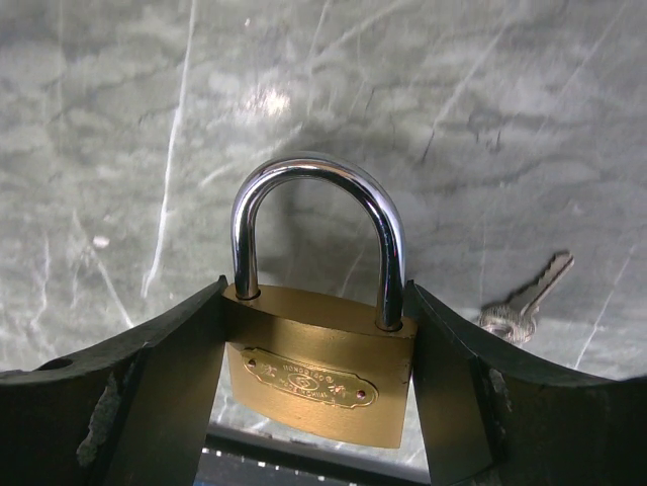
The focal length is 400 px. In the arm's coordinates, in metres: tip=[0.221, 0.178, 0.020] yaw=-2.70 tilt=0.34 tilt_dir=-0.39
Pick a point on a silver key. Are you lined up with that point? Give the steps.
Silver key: pixel (509, 321)
Spot straight below the gripper: (316, 290)
Error right in the picture ≈ 0.072 m
Error up in the picture ≈ -0.010 m
Picture right, in the arm's axes = (cos(yaw), sin(yaw)) = (cos(-2.70), sin(-2.70)) = (-0.904, -0.427)
Picture up, in the arm's axes = (-sin(yaw), cos(yaw)) = (0.427, -0.904)
Move = error right * picture right + error up * picture up = 0.072 * (-0.904, -0.427) + (-0.010) * (0.427, -0.904) = (-0.069, -0.022) m
Target = tip + move = (0.221, 0.178) + (-0.069, -0.022) = (0.152, 0.156) m
Distance to move = sqrt((-0.069)^2 + (-0.022)^2) = 0.072 m
Lined up (within 0.02 m)? 0.072 >= 0.02, so no
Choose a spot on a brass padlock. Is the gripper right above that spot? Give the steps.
Brass padlock: pixel (319, 363)
Spot straight below the gripper: (316, 290)
Error right in the picture ≈ 0.009 m
Error up in the picture ≈ -0.001 m
Picture right, in the arm's axes = (cos(yaw), sin(yaw)) = (cos(-2.70), sin(-2.70)) = (-0.904, -0.427)
Picture up, in the arm's axes = (-sin(yaw), cos(yaw)) = (0.427, -0.904)
Move = error right * picture right + error up * picture up = 0.009 * (-0.904, -0.427) + (-0.001) * (0.427, -0.904) = (-0.009, -0.003) m
Target = tip + move = (0.221, 0.178) + (-0.009, -0.003) = (0.212, 0.175) m
Distance to move = sqrt((-0.009)^2 + (-0.003)^2) = 0.009 m
Lined up (within 0.02 m)? 0.009 < 0.02, so yes
